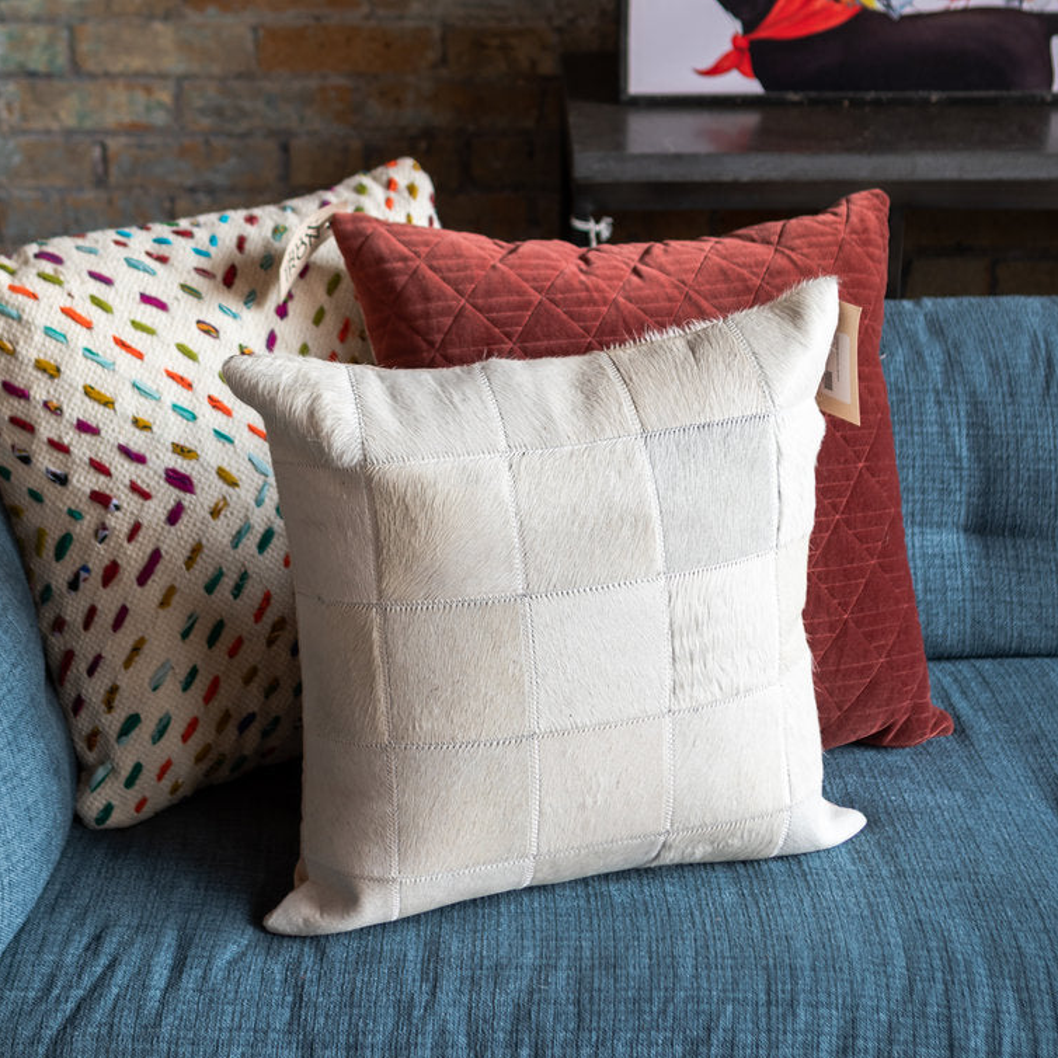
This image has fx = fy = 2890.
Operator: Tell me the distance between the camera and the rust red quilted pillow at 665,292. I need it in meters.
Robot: 2.39
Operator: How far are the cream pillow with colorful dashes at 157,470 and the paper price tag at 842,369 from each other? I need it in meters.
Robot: 0.57
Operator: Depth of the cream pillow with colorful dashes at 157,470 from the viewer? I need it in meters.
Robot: 2.34
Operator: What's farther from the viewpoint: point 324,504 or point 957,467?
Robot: point 957,467
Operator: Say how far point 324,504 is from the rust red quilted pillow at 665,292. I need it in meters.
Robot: 0.38
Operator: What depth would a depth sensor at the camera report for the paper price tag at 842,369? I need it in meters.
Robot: 2.37
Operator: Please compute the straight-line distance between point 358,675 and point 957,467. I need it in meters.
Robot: 0.67
